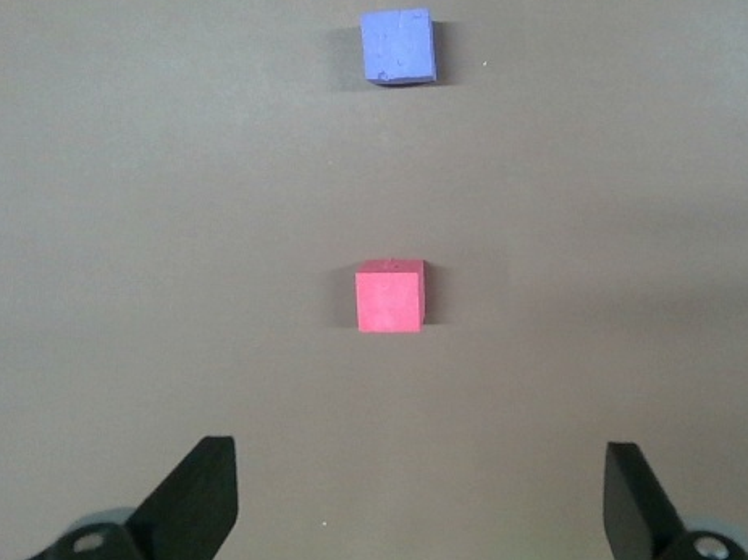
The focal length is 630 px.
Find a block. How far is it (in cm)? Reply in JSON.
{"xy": [396, 36], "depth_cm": 56.0}
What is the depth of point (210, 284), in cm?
66.3
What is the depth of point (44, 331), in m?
0.675
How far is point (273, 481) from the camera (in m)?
0.700
